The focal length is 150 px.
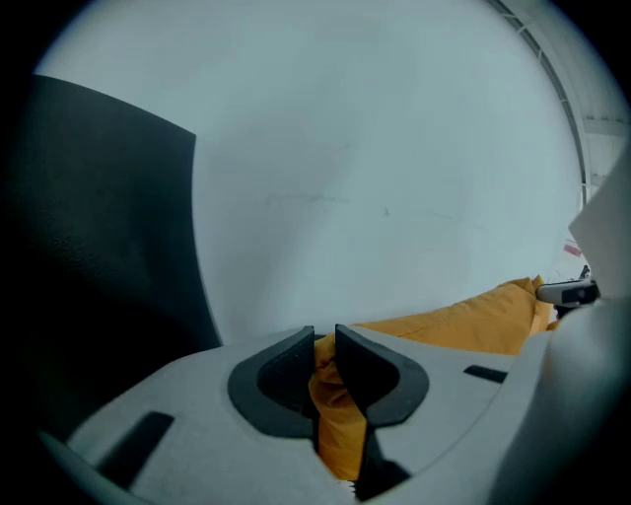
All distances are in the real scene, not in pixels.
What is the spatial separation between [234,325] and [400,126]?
1.607 feet

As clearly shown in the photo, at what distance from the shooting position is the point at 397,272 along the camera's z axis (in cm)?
26.0

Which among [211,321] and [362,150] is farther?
[211,321]

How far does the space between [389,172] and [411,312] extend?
29.0 cm

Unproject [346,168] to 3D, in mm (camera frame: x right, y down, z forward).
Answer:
(41, -126, 201)

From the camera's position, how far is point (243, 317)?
271 millimetres

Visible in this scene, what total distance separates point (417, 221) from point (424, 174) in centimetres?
8.4

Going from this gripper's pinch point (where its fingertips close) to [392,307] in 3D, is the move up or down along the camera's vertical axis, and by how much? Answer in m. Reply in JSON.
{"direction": "down", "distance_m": 0.059}

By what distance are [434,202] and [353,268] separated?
0.193m

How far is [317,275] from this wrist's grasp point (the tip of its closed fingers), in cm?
14.2

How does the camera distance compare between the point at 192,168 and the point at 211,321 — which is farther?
the point at 211,321

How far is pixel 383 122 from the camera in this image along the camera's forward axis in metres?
0.178

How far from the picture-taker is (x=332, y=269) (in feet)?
0.818

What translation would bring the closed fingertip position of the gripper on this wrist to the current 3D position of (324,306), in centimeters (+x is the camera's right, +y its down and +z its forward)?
(0.3, 4.6, 15.8)

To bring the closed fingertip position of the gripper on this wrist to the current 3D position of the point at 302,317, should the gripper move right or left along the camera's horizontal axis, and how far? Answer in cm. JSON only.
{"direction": "left", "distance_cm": 4.0}

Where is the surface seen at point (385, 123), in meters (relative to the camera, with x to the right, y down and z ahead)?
(0.103, -0.203, 0.179)

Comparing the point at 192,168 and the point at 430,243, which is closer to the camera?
the point at 192,168

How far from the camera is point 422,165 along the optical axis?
0.202 metres

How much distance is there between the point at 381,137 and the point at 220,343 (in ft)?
1.728

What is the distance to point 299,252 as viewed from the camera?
0.777ft

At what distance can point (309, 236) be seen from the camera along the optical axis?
0.230m

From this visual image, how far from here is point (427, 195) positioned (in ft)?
0.720

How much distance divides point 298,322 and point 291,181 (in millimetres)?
250

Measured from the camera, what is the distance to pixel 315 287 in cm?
25.7

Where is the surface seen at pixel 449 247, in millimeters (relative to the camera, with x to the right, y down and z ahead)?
(271, -12, 253)
